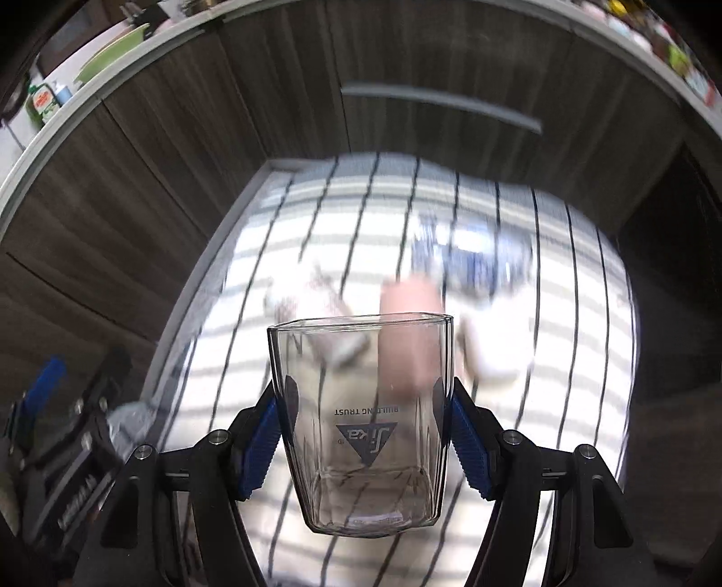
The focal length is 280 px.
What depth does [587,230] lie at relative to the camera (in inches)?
12.27

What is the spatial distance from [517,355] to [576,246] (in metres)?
0.233

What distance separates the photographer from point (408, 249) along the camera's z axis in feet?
1.062

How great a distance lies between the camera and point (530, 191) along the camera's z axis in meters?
0.344

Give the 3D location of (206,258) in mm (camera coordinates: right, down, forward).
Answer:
(-573, -186, 876)

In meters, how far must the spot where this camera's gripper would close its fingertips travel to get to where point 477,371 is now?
0.143

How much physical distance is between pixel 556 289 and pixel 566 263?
0.049 metres

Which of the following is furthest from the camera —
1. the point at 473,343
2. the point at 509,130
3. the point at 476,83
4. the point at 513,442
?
the point at 509,130

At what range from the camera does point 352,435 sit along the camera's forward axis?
3.69 inches

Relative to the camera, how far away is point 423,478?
92 mm

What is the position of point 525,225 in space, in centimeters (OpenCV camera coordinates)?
(22.0, -11.5, 32.2)

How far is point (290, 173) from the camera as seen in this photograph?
3.493 feet

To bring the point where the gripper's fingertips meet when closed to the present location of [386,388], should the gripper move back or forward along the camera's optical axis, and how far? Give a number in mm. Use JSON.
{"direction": "back", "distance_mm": 38}

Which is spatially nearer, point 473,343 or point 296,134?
point 473,343

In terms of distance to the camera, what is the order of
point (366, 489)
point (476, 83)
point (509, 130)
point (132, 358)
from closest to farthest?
point (366, 489) → point (476, 83) → point (509, 130) → point (132, 358)

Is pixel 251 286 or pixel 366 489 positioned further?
pixel 251 286

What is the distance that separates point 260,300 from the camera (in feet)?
1.035

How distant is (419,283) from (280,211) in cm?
23.6

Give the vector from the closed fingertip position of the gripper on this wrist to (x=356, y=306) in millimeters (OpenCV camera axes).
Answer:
(-10, -41, 173)

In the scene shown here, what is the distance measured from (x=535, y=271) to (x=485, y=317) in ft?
0.466

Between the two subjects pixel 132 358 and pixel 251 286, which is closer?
pixel 251 286

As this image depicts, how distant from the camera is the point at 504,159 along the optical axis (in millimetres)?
674

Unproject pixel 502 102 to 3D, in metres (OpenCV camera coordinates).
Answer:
(0.360, -0.544, 0.506)

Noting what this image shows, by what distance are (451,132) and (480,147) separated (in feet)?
0.321

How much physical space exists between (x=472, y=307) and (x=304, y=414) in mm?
192

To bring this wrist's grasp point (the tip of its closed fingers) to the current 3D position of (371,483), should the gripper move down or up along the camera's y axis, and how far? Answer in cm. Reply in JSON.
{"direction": "down", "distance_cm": 3.1}

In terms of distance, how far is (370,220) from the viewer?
0.345 metres
